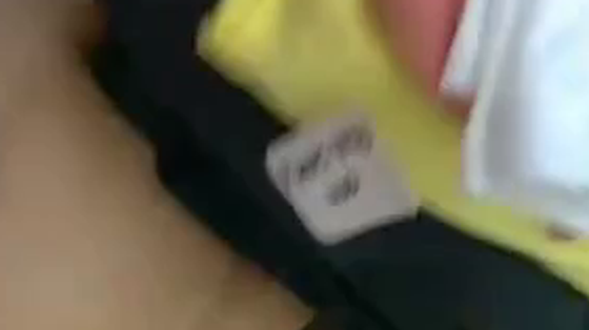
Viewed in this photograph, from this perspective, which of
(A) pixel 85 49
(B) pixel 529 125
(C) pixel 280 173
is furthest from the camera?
(A) pixel 85 49

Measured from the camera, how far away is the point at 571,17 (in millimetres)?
160

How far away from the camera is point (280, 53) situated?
0.622 feet

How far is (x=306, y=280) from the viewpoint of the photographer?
270 millimetres

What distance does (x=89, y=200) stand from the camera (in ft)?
0.863

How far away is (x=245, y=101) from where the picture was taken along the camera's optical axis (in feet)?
0.712

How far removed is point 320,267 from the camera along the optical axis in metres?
0.255

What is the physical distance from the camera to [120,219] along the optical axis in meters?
0.266

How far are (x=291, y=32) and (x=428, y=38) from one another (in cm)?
3.9

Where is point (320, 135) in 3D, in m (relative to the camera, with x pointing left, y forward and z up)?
(-0.008, 0.201, 0.008)

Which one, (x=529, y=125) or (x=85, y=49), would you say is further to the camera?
(x=85, y=49)

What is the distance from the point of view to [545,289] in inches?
8.29

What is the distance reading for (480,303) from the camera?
21.7 centimetres

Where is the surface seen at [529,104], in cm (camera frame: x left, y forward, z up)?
(-5.4, 15.5, 1.4)

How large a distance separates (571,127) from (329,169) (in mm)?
73

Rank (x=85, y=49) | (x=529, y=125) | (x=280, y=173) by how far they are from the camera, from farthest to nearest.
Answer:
1. (x=85, y=49)
2. (x=280, y=173)
3. (x=529, y=125)

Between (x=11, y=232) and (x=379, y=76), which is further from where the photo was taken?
(x=11, y=232)

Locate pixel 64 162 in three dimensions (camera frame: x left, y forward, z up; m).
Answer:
(0.088, 0.263, 0.000)

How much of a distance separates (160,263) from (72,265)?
3.3 cm

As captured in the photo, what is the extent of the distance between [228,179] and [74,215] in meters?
0.059

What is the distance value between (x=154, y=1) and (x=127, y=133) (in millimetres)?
67
